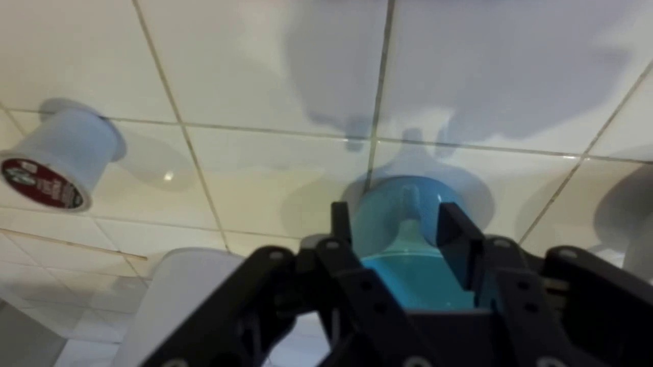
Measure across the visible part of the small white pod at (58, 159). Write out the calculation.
Physical span ≈ 6.0 cm
Edge pixels: (31, 200), (92, 109)
Apparent span = √((92 − 31)² + (200 − 109)²) = 110 px
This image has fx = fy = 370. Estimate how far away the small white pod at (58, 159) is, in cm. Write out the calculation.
Distance = focal length × physical span / apparent span = 370 × 6.0 / 110 = 20.2 cm
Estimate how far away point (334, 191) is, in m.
0.246
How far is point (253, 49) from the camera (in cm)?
17.5
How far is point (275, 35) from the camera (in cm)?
16.9
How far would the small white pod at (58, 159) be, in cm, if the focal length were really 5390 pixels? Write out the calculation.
Distance = focal length × physical span / apparent span = 5390 × 6.0 / 110 = 294.0 cm
